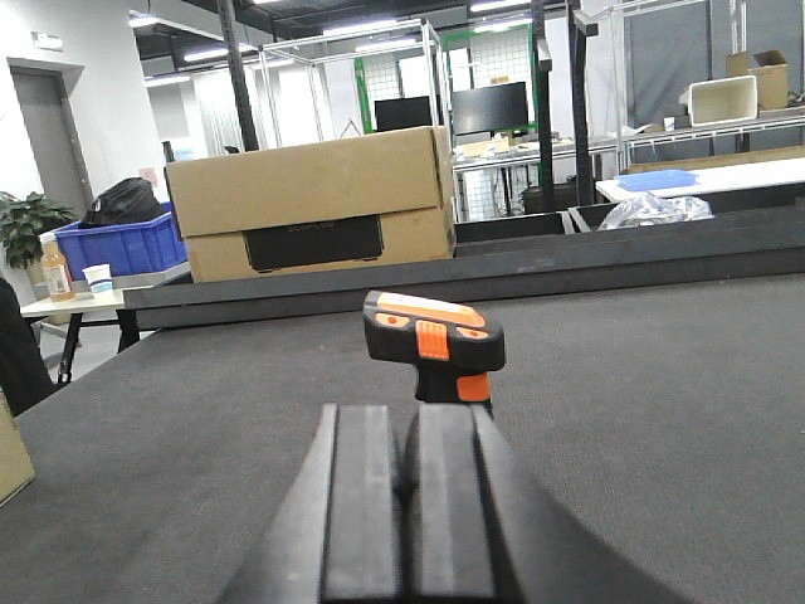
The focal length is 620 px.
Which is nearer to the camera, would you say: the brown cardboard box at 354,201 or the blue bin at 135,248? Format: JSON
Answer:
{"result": "brown cardboard box"}
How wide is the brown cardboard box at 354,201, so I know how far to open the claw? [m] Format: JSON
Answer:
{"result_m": 0.22}
